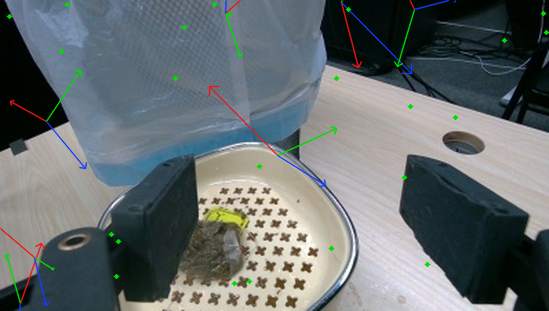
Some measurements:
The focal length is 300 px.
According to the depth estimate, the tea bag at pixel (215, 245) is 0.186 meters from the camera.
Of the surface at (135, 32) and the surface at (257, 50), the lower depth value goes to the surface at (135, 32).
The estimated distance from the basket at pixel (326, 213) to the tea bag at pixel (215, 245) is 0.072 meters.
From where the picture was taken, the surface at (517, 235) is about 0.065 meters away.
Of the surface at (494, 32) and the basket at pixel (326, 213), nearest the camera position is the basket at pixel (326, 213).
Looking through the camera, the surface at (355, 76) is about 0.569 meters away.
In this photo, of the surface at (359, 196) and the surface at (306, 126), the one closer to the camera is the surface at (359, 196).
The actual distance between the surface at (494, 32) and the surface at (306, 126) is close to 2.169 meters.
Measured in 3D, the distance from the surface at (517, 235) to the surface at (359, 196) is 0.291 meters.
